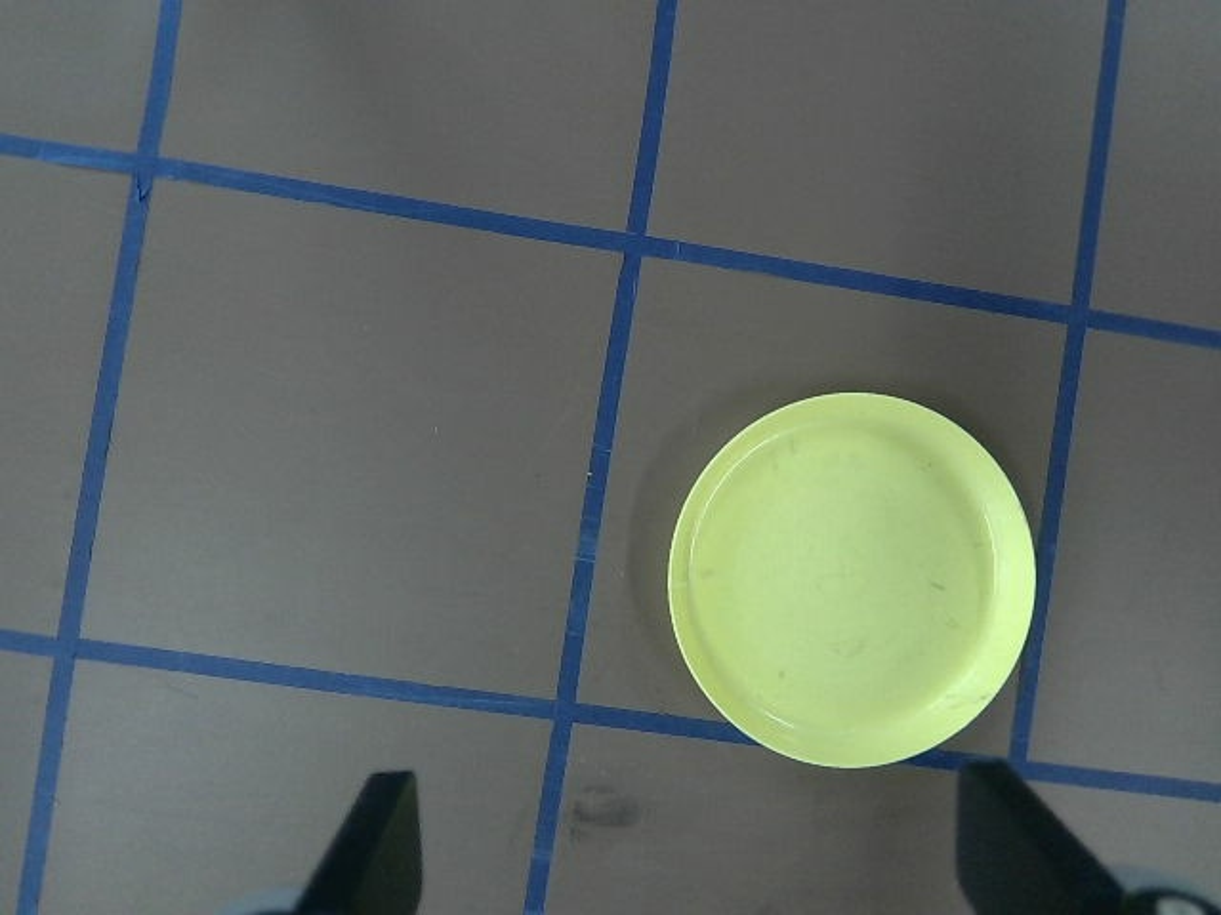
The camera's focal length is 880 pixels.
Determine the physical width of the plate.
approx. 7 in
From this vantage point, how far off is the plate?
approx. 18 in
